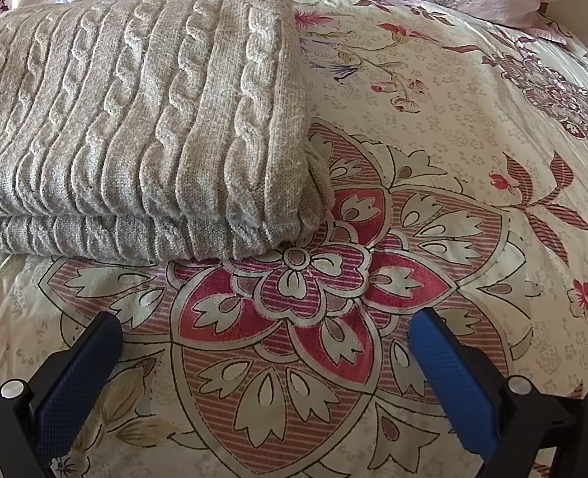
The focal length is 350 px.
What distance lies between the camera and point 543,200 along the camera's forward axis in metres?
0.147

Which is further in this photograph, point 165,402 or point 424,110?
point 424,110

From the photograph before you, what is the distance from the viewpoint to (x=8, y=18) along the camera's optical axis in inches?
4.60

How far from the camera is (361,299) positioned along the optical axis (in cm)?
11.9

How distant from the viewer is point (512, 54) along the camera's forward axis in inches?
9.88

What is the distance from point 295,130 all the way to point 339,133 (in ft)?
0.238

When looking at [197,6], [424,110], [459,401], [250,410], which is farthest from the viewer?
[424,110]

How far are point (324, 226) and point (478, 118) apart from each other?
12.9cm

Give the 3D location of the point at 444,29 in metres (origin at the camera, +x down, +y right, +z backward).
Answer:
(-0.187, 0.143, -0.251)

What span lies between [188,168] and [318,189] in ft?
0.151

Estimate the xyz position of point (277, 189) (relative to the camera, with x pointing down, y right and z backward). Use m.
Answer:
(-0.013, -0.004, -0.092)

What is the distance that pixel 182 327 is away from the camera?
0.356 feet

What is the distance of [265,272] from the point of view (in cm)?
12.2

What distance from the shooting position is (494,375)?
2.81 inches

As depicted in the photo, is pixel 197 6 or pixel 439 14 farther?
pixel 439 14

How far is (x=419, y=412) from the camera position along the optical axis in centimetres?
9.7

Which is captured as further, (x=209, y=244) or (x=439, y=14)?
(x=439, y=14)

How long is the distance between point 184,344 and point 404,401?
7.4cm

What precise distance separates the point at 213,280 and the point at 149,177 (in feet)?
0.148

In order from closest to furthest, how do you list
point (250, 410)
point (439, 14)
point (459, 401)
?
point (459, 401), point (250, 410), point (439, 14)

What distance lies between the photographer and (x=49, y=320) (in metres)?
0.101

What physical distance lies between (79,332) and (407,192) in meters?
0.142

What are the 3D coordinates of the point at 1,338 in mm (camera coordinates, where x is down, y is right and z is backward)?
(41, -110, -93)
